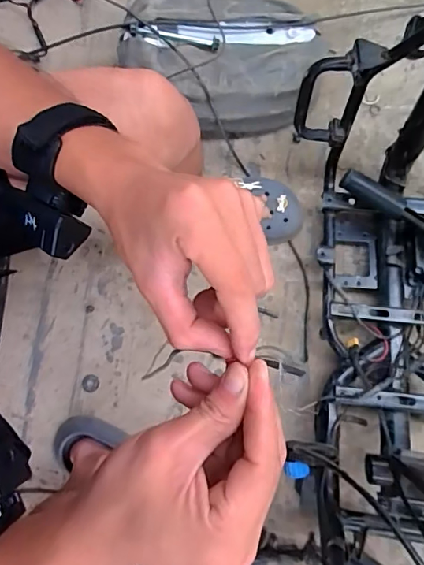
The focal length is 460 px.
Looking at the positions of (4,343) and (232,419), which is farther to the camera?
(4,343)

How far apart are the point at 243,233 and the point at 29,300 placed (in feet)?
2.031

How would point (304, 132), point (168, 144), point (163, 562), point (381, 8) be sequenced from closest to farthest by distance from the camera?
point (163, 562)
point (168, 144)
point (304, 132)
point (381, 8)

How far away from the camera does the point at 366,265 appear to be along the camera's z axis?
81.2cm

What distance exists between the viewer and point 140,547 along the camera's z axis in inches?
9.13

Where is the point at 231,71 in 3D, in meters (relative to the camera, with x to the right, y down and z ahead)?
(0.030, -0.346, 0.721)

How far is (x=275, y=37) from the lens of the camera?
750mm

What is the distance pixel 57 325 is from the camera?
762mm

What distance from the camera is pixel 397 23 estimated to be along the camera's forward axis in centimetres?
84.0

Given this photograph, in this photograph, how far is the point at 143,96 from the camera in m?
0.336

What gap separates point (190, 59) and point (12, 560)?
27.10 inches

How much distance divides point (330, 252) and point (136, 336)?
33.9 cm

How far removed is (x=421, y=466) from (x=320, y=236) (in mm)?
351

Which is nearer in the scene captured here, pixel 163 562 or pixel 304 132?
pixel 163 562

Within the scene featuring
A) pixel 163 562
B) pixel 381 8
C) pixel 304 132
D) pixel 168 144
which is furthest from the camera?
pixel 381 8

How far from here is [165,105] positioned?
13.73 inches

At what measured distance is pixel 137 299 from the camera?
77.5cm

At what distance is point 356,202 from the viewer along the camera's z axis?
2.461ft

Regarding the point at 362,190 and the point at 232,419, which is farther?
the point at 362,190

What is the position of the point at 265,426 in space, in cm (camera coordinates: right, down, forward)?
(2.4, 6.6, 23.3)

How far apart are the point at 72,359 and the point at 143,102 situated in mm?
529

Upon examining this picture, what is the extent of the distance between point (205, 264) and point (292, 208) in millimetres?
562

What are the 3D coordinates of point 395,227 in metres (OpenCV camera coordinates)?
(0.296, -0.096, 0.782)
